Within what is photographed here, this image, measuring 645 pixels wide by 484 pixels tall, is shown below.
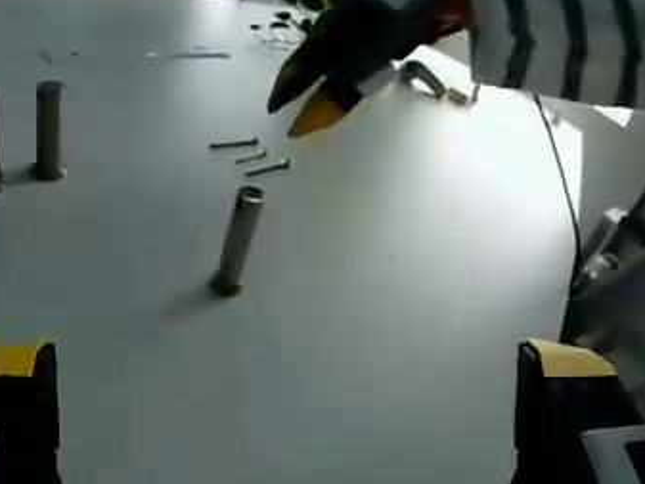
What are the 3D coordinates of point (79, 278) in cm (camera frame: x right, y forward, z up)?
(-12.5, 18.4, -2.4)

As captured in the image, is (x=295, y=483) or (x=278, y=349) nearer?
(x=295, y=483)

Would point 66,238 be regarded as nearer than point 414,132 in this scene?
Yes

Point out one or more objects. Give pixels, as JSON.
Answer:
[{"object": "striped sleeve", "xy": [636, 31]}]

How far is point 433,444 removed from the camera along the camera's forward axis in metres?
0.186

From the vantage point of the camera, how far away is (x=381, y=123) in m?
0.549

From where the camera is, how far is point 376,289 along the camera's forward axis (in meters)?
0.267

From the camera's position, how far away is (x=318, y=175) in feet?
1.191

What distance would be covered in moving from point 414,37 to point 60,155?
26.9cm

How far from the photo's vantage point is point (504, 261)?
1.171 feet

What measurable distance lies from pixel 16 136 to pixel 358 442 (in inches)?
12.43

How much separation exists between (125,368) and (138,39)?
542mm

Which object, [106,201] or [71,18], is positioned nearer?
[106,201]

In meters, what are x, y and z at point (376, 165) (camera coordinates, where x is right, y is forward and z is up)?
(0.057, 0.421, 0.080)

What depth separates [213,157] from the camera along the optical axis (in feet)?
1.062

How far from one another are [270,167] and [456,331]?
200 mm

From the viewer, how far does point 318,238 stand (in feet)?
0.950

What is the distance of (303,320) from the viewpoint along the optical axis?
0.225m
